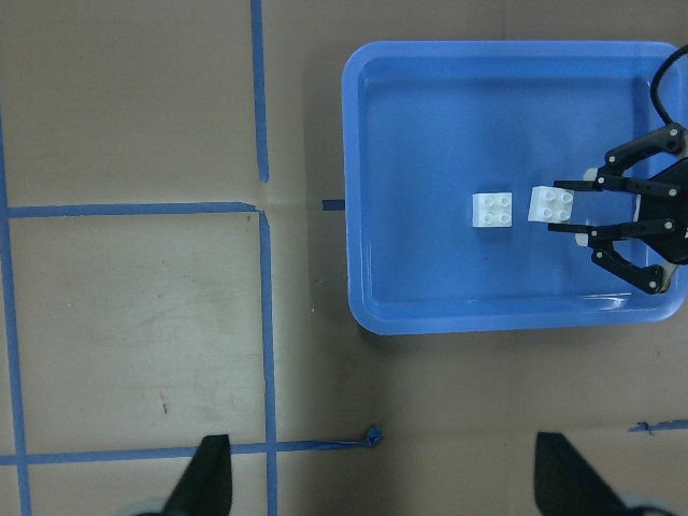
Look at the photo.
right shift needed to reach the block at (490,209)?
yep

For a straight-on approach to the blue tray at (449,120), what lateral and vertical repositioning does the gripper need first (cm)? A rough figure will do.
9 right and 15 up

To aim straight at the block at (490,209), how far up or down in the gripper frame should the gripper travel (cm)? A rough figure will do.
7 up

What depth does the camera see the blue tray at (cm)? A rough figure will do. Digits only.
48

